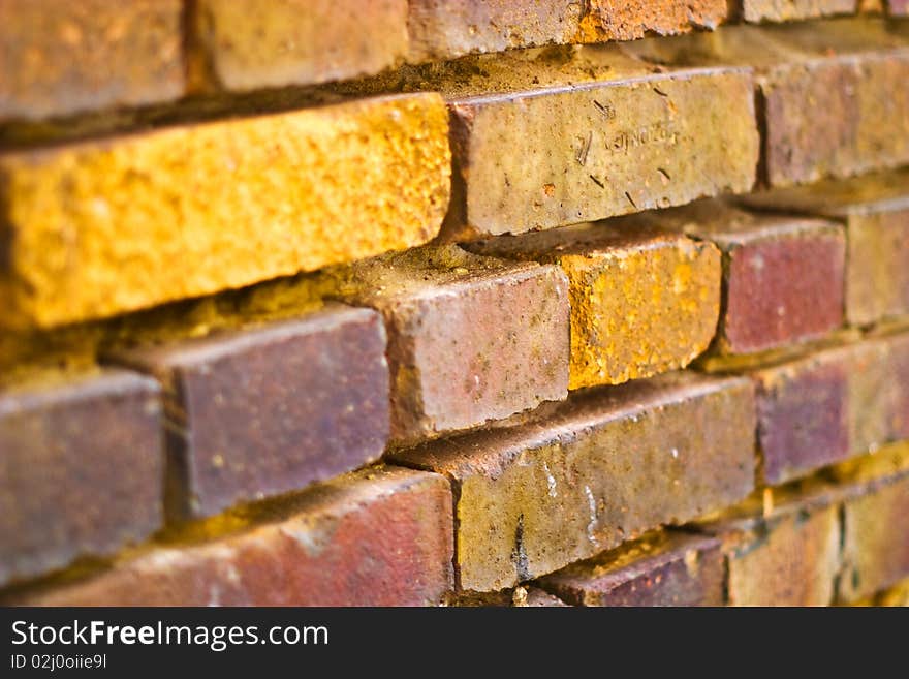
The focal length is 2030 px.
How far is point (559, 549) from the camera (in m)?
0.881
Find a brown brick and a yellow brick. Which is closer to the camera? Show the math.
Brown brick: pixel (301, 554), depth ~ 78.1 cm
Yellow brick: pixel (627, 297), depth ~ 88.9 cm
Comparison: 78.1 < 88.9
Closer: brown brick
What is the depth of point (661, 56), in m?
0.928
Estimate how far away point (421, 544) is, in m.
0.823
